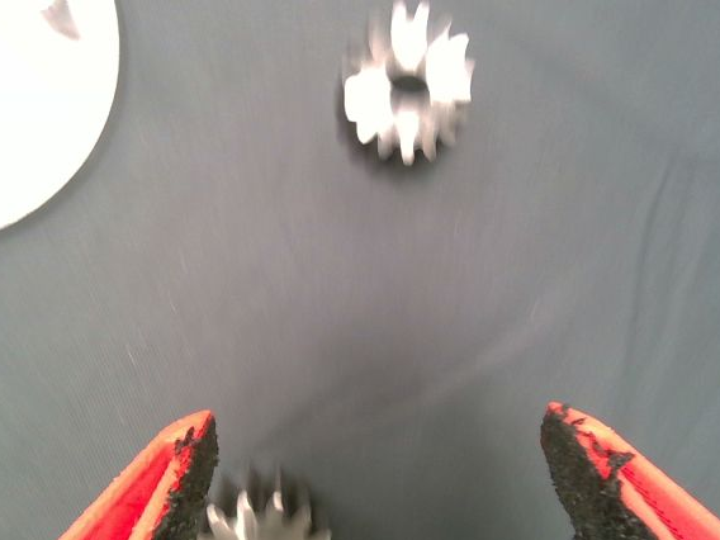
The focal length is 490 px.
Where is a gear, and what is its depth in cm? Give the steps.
Location: (406, 91)
Edges: (381, 156), (428, 37)
Apparent size = sqrt((428 - 381)**2 + (156 - 37)**2) = 128 px
Actual size ~ 4.8 cm
Distance from the camera = focal length * actual size / apparent size = 490 * 4.8 / 128 = 18.4 cm
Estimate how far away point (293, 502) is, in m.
0.17
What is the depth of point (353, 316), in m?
0.17
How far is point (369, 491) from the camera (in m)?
0.17
